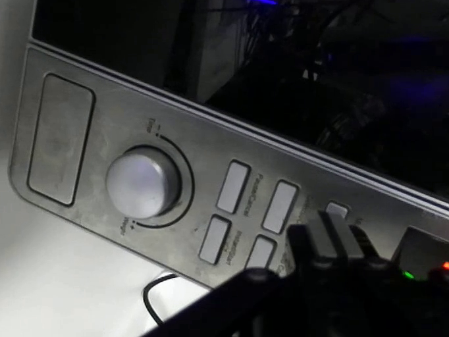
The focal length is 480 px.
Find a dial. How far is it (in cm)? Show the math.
Pixel: (141, 184)
Endpoints: (110, 200), (176, 167)
Size in the image = sqrt((176 - 110)^2 + (200 - 167)^2) = 74 px
True size ≈ 3.3 cm
Depth = focal length * true size / size in the image = 480 * 3.3 / 74 = 21.4 cm
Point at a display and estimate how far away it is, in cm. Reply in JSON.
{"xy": [427, 250], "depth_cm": 18.7}
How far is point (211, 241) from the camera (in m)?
0.216
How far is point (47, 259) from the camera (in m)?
0.359
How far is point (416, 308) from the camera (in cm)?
10.6
